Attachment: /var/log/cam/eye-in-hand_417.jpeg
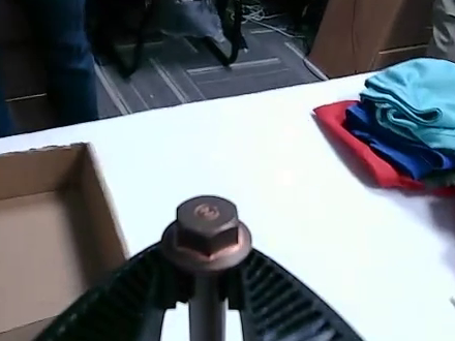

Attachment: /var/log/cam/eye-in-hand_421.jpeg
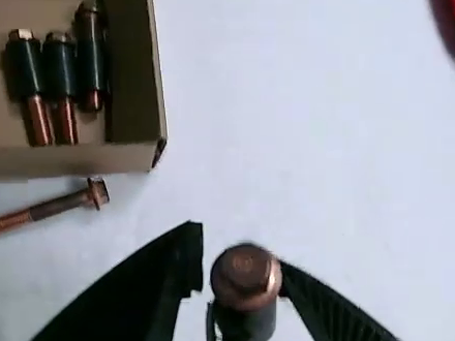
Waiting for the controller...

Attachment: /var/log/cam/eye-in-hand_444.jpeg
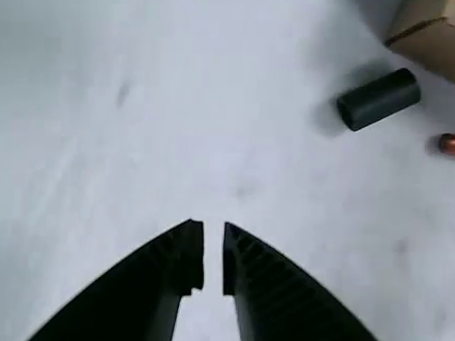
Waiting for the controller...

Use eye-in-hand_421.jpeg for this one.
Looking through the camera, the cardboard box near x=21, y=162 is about 26 cm away.
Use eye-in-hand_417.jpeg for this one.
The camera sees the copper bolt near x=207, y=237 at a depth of 11 cm.
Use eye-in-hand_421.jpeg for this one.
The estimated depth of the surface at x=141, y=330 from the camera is 9 cm.
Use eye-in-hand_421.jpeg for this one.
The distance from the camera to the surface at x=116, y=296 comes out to 10 cm.
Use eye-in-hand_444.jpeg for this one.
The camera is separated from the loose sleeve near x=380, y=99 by 21 cm.
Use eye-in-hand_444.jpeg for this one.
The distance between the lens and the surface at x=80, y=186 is 22 cm.
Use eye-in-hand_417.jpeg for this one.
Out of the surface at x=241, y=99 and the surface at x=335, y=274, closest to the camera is the surface at x=335, y=274.
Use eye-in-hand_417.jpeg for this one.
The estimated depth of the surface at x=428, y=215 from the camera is 48 cm.
